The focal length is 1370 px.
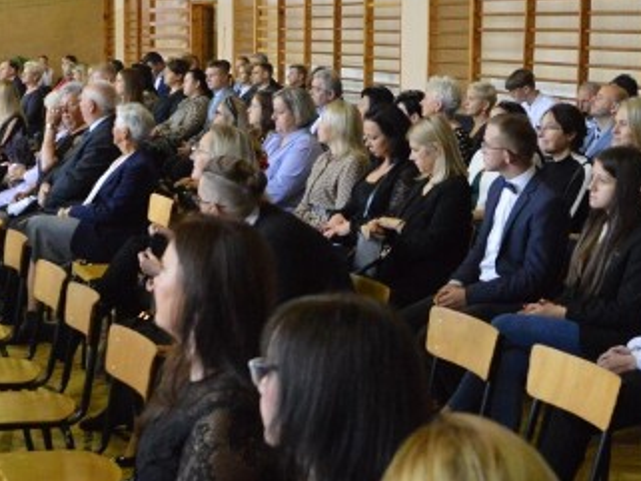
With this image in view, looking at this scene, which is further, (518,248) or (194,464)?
(518,248)

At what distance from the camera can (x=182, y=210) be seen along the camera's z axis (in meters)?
7.17

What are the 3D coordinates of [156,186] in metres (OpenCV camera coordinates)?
(-0.92, -0.30, 7.65)

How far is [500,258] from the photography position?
5.78 metres

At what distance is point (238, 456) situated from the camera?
2.70 meters

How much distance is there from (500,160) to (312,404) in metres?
3.64

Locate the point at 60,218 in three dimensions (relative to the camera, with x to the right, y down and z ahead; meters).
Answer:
(-1.40, -0.12, 7.32)

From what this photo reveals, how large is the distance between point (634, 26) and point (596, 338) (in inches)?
258

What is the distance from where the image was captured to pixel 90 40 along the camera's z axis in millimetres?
23215

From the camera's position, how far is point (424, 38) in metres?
12.9

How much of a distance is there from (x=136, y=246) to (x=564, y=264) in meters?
2.10

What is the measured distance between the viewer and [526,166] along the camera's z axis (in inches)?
229

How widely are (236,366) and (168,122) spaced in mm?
8370

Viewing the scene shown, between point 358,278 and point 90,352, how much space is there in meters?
1.38

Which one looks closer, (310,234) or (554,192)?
(310,234)

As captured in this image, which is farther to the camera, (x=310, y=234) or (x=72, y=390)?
(x=72, y=390)

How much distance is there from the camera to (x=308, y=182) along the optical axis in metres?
7.95

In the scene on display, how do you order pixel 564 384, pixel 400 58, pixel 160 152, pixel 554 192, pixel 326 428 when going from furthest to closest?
pixel 400 58
pixel 160 152
pixel 554 192
pixel 564 384
pixel 326 428

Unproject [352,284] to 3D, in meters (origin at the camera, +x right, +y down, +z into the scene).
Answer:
(0.12, 0.17, 5.32)

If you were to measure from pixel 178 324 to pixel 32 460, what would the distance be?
1.22 metres

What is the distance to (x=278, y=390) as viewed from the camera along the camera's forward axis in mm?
2324

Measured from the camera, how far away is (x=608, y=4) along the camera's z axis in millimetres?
11399

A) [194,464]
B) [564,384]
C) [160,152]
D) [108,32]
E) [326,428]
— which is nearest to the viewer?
[326,428]
